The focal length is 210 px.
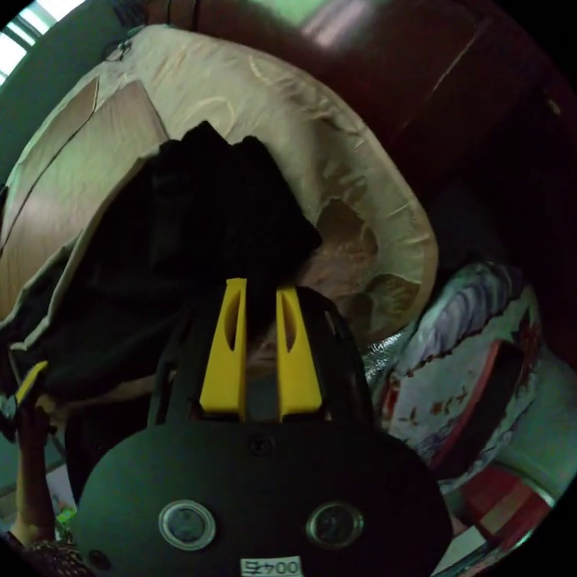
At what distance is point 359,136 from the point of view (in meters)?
0.18

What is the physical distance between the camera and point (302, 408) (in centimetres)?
6.0

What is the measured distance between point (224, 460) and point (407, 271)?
0.773ft

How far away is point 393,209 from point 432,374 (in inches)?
7.09

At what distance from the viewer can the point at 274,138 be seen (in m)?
0.19

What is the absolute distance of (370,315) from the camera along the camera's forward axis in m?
0.24

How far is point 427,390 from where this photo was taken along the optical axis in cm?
18.1

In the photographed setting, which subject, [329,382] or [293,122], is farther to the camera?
[293,122]

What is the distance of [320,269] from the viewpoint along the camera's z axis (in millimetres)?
206

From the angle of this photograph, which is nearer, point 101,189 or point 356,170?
point 356,170

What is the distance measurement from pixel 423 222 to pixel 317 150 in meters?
0.13

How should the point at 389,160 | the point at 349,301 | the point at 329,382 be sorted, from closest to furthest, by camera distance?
the point at 329,382
the point at 389,160
the point at 349,301

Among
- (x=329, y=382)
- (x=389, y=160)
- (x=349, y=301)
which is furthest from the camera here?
(x=349, y=301)

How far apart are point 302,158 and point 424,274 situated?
17.6 cm

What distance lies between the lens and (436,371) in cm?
18.3

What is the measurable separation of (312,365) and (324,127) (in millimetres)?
223

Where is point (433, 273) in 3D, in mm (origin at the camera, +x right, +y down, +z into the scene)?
(157, -17, 194)

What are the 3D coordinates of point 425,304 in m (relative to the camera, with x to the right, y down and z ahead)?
(0.161, 0.017, 0.214)

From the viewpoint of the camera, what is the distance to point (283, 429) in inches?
1.89

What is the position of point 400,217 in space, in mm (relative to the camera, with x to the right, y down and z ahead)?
(119, -74, 192)

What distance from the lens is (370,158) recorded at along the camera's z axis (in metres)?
0.18

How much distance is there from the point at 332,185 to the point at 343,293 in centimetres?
11.5
